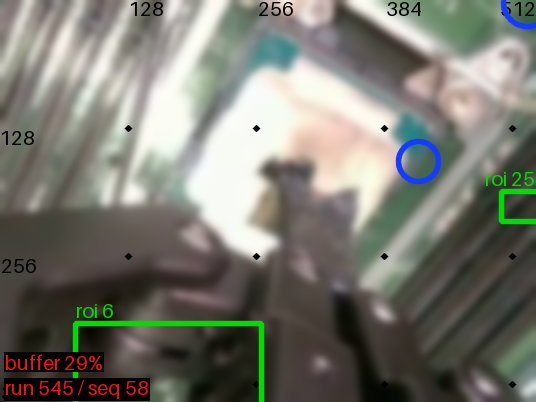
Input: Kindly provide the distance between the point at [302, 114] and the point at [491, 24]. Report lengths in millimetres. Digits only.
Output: 46
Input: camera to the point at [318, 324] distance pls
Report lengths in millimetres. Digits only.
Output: 108
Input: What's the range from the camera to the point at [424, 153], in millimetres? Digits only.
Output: 179
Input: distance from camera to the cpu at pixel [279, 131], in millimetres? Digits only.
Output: 172
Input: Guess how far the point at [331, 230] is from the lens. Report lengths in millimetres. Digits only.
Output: 153
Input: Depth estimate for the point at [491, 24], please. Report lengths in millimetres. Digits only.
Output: 168
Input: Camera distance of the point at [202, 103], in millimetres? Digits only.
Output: 176
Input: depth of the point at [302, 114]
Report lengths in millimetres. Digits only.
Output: 170
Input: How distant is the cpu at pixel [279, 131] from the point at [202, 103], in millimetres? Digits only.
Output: 20
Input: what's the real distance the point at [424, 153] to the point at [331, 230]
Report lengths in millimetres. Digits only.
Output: 39
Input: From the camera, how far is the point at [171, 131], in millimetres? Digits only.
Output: 180
